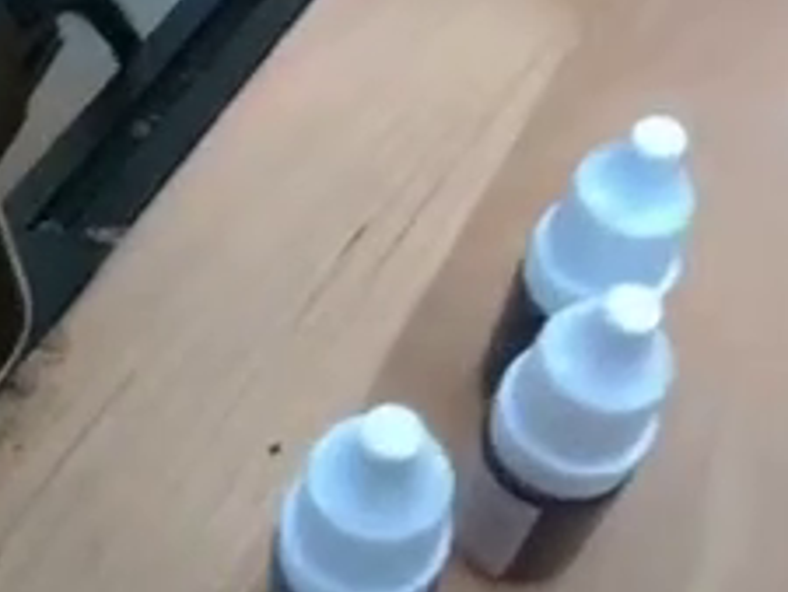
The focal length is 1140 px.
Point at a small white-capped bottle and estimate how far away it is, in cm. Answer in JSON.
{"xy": [362, 544], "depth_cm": 10.7}
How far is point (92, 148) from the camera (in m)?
0.18
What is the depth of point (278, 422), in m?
0.16
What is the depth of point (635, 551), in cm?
15.3
